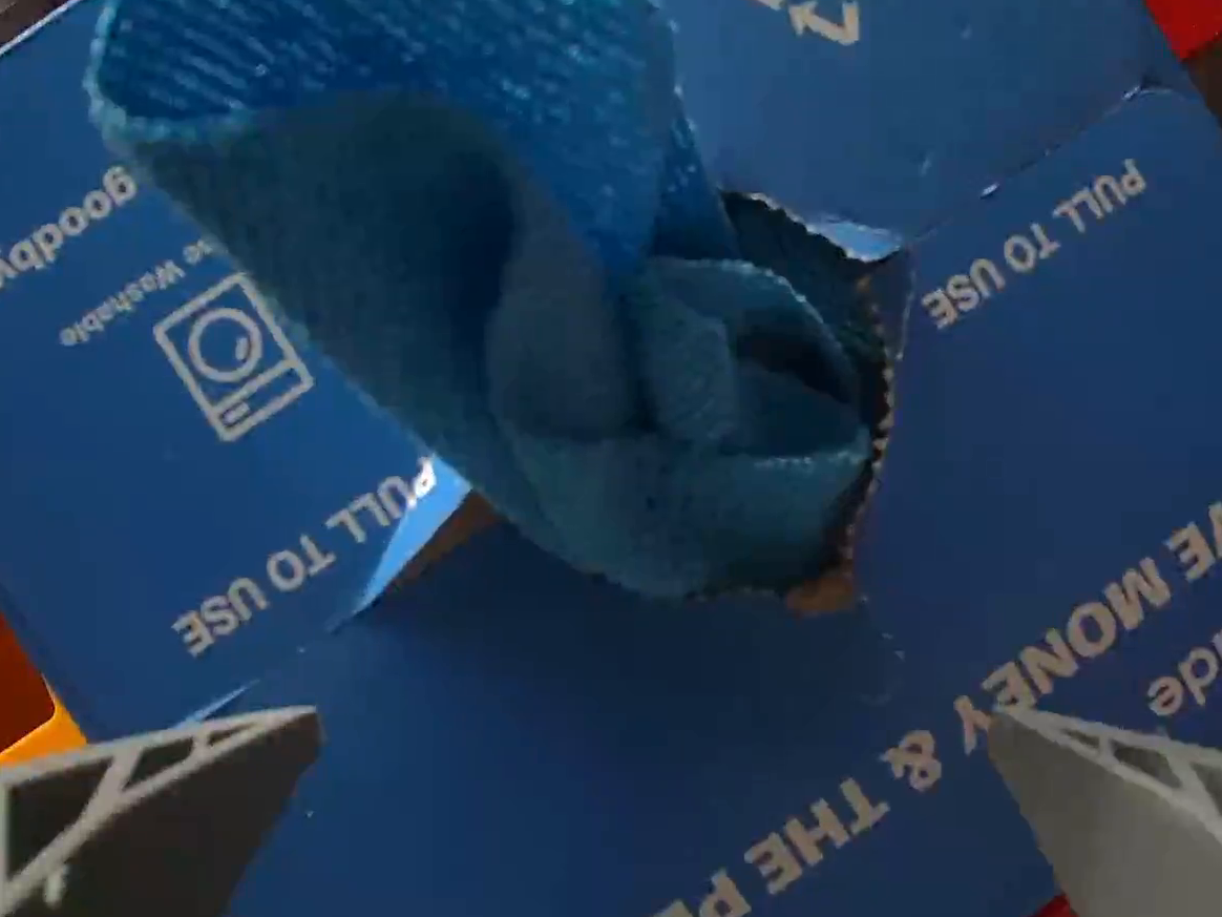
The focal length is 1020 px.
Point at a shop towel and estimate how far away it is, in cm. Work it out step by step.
Position in the image: (458, 221)
Edges: (355, 386), (671, 28)
Apparent size = sqrt((671 - 355)^2 + (386 - 28)^2) = 478 px
Actual size ≈ 4.4 cm
Depth = focal length * actual size / apparent size = 1020 * 4.4 / 478 = 9.4 cm
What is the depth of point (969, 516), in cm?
13.9
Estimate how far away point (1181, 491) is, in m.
0.143
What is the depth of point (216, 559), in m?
0.128
